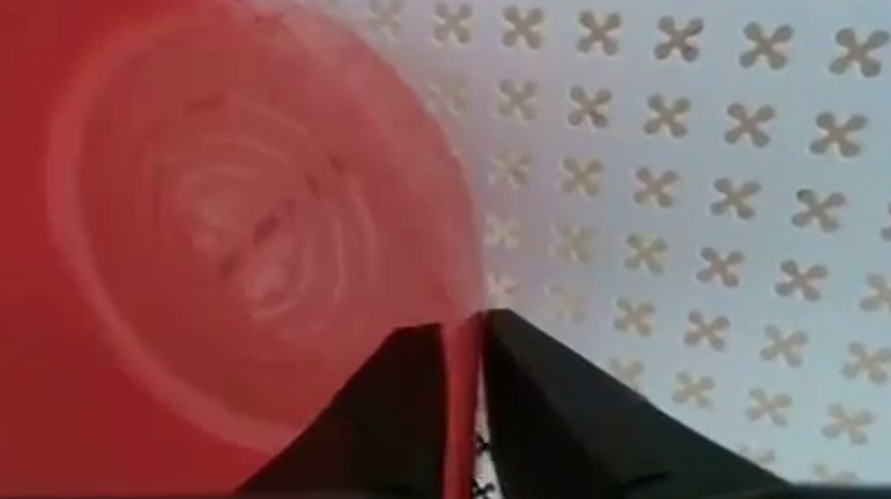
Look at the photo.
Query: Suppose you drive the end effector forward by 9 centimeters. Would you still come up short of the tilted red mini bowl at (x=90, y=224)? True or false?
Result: false
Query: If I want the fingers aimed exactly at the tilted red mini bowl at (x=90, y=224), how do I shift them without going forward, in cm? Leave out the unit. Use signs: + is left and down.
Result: [+7.1, -0.2]
